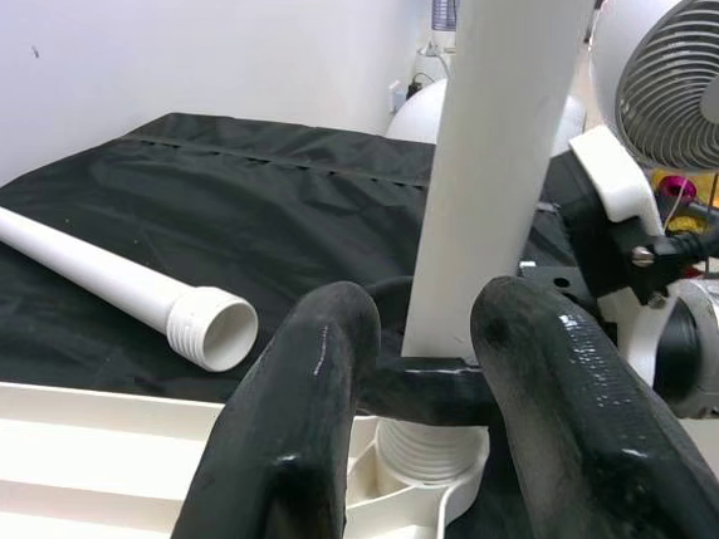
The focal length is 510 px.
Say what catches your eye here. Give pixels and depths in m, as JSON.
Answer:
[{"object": "fan", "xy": [691, 64], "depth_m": 0.459}]

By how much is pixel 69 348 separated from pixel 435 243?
26.3 centimetres

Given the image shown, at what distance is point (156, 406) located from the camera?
248 millimetres

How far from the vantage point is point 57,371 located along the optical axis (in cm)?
30.7

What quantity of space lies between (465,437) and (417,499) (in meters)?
0.031

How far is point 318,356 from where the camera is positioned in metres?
0.069

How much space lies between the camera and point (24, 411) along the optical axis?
26.3 centimetres

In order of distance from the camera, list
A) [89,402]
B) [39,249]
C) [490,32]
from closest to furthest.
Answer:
1. [490,32]
2. [89,402]
3. [39,249]

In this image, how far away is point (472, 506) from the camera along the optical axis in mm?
220

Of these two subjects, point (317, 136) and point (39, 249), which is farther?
point (317, 136)

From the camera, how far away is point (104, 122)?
2.047 feet

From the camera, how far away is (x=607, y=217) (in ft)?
0.520

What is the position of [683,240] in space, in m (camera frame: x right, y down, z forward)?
(0.103, -0.009, 0.156)

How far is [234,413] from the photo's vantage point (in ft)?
0.211

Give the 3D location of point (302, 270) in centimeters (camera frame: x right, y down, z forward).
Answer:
(-4.1, 0.1, 37.5)

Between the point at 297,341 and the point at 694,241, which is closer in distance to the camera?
the point at 297,341

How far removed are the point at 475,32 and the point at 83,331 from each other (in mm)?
306

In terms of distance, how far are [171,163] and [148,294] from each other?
28.7 cm
